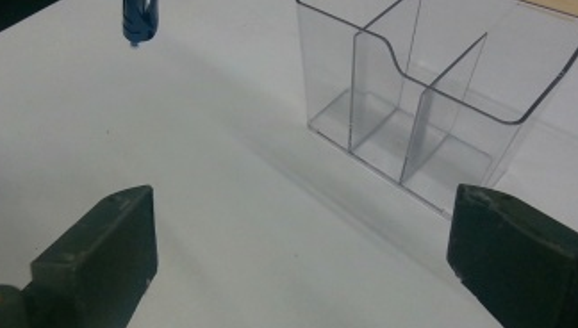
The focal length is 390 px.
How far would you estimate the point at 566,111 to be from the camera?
0.280m

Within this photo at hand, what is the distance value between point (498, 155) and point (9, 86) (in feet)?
1.350

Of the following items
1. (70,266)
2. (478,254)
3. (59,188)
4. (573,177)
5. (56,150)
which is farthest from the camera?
(56,150)

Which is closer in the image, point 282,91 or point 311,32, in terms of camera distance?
point 311,32

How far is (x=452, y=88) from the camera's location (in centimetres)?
21.8

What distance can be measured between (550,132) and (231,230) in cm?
22.3

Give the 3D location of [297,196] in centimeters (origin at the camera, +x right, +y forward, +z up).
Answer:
(0.5, 25.8, -2.2)

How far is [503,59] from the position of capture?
210 mm

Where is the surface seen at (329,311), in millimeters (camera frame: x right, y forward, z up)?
(22, 212, -81)

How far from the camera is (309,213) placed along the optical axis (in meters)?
0.249

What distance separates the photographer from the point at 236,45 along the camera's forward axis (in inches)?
14.25

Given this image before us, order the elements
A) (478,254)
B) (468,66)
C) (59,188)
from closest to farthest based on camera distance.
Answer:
(478,254) → (468,66) → (59,188)

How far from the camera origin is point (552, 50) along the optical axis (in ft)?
0.625

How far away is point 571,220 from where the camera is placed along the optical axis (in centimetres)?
23.2

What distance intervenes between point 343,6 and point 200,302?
19.5cm

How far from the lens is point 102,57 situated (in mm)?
372

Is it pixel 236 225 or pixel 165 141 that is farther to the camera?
pixel 165 141

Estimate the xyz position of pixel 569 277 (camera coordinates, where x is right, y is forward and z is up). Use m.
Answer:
(0.046, 0.065, -0.019)

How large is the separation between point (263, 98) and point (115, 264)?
0.255 metres

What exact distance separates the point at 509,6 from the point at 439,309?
0.515 feet

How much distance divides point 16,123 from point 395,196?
321 mm

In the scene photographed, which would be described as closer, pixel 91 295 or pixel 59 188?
pixel 91 295

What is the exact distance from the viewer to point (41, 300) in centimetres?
6.0
